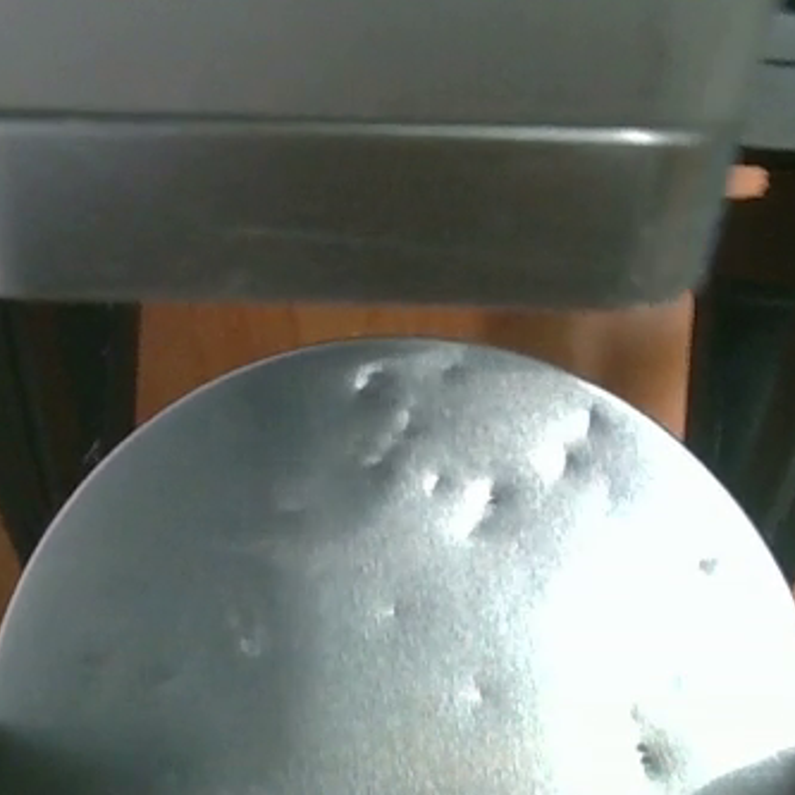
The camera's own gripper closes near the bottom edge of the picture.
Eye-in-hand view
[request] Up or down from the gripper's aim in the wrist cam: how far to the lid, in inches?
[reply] up by 0.5 inches
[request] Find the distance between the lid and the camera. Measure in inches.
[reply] roughly 3.5 inches
